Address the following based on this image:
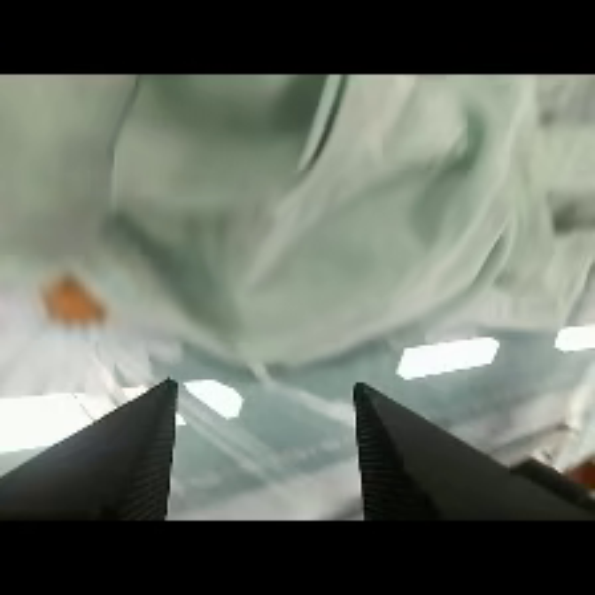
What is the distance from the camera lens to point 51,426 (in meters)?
0.246

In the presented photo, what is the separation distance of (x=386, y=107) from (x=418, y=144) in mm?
39

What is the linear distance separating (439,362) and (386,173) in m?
0.180

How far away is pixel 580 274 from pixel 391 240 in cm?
33.9

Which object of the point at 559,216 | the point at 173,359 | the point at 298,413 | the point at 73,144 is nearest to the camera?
the point at 73,144

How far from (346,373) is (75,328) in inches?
7.48

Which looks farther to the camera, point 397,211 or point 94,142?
point 397,211

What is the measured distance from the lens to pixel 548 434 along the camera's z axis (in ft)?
2.435

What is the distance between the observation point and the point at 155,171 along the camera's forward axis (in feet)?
0.797

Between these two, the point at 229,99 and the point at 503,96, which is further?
the point at 503,96

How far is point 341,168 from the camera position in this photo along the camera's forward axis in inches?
12.52

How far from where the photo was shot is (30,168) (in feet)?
0.684

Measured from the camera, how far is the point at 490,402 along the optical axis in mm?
576

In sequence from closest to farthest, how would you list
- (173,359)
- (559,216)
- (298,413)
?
(173,359) < (298,413) < (559,216)

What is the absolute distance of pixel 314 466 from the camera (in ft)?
1.298

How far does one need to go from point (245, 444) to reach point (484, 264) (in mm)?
236

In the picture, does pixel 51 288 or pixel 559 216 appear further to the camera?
pixel 559 216

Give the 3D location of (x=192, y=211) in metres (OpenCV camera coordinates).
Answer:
(-0.035, -0.040, 0.261)

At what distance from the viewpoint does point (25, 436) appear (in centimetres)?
23.9

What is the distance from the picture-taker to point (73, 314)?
0.774 ft

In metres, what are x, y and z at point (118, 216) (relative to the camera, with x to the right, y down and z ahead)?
(-0.059, -0.034, 0.237)

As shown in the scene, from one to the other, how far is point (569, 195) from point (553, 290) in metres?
0.097

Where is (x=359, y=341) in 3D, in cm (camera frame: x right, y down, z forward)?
(4.9, 2.0, 38.3)
